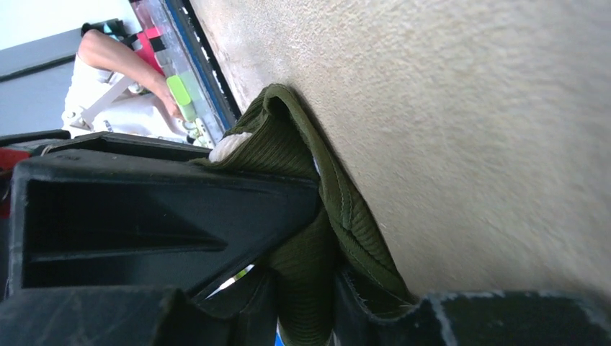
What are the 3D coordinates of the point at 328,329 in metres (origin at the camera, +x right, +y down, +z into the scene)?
(0.007, 0.059, 0.120)

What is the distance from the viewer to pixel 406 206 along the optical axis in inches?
2.96

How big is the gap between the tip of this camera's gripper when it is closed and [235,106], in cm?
14.9

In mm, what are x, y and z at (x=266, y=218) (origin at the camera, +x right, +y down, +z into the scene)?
(-14, 13, 101)

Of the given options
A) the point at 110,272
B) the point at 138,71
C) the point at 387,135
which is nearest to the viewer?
the point at 387,135

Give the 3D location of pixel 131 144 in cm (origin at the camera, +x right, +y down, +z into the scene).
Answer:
(-7.1, -1.3, 12.2)

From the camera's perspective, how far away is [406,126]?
0.06m

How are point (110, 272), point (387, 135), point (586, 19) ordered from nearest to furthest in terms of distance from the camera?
point (586, 19), point (387, 135), point (110, 272)

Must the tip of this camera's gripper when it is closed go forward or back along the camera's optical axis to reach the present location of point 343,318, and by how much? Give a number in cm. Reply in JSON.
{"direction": "back", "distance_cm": 4.0}

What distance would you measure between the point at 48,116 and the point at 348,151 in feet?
10.36

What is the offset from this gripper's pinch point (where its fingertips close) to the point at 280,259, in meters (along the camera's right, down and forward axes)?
(-0.008, -0.007, -0.038)

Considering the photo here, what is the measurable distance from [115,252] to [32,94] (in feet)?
10.62

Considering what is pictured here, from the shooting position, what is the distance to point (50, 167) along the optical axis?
75 mm

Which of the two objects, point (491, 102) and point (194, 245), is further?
point (194, 245)

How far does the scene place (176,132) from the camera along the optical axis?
104.5 cm

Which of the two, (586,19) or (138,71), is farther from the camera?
(138,71)

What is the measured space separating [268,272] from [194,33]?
0.21m

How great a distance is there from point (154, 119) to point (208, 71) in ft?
2.90

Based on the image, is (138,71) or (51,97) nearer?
(138,71)

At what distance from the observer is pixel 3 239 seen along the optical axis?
0.293ft

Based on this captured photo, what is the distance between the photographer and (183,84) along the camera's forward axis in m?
0.68

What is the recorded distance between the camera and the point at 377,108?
67 mm

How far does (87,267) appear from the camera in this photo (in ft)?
0.29

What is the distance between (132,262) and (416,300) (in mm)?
86

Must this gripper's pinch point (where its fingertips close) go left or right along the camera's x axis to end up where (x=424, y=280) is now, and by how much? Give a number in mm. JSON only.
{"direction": "right", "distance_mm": 33}

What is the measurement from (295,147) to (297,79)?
0.074 ft

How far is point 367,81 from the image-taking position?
0.07m
